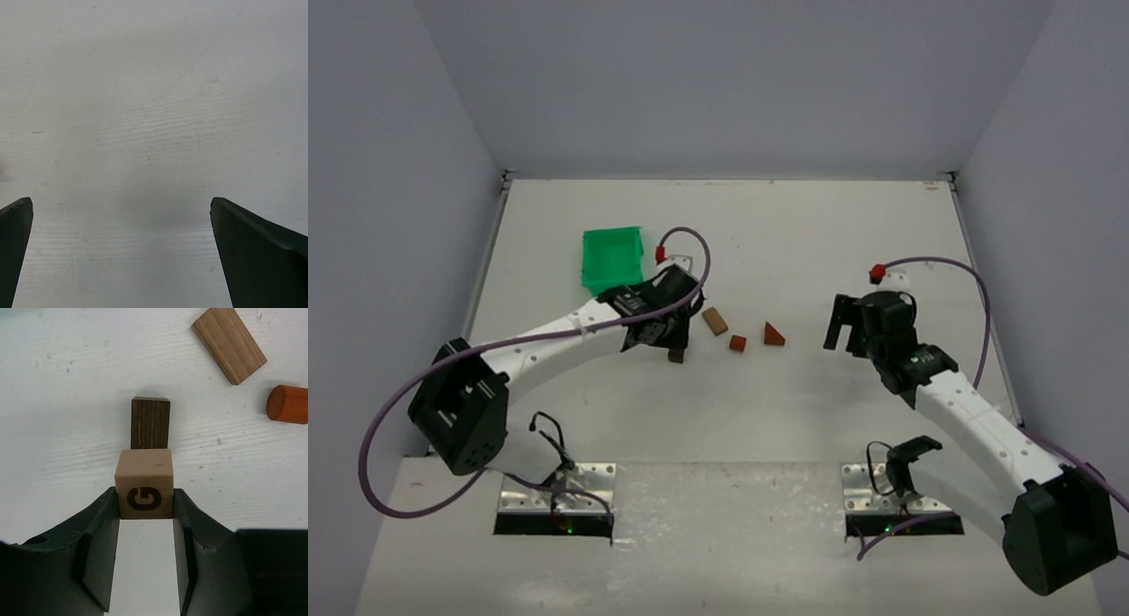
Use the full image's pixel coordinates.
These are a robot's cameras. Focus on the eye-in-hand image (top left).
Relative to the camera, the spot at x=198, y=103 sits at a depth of 23.8 cm.
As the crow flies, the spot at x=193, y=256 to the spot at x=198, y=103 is 12.0 cm.
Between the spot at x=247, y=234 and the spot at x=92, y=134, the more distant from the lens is the spot at x=92, y=134.
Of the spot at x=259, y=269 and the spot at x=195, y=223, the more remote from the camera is the spot at x=195, y=223.
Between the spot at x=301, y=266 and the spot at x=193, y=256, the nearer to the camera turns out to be the spot at x=301, y=266.
